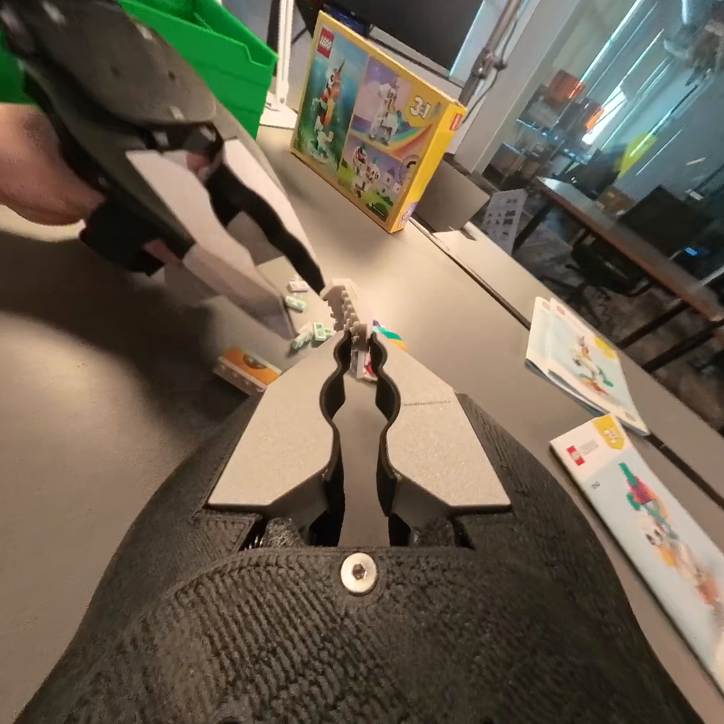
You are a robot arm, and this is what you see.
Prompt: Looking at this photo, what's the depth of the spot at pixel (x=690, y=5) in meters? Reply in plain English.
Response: It's about 3.64 m away.

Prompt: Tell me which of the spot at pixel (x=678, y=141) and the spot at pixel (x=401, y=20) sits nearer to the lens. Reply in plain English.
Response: The spot at pixel (x=401, y=20), it seems.

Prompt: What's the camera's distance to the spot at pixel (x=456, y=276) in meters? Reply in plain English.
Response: The camera is 0.40 m from the spot at pixel (x=456, y=276).

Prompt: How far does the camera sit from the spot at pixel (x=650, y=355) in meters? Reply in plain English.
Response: The depth is 2.87 m.

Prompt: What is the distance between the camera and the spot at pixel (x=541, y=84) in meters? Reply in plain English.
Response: The camera is 4.12 m from the spot at pixel (x=541, y=84).

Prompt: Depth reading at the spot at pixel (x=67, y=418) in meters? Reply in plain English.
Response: Around 0.14 m.

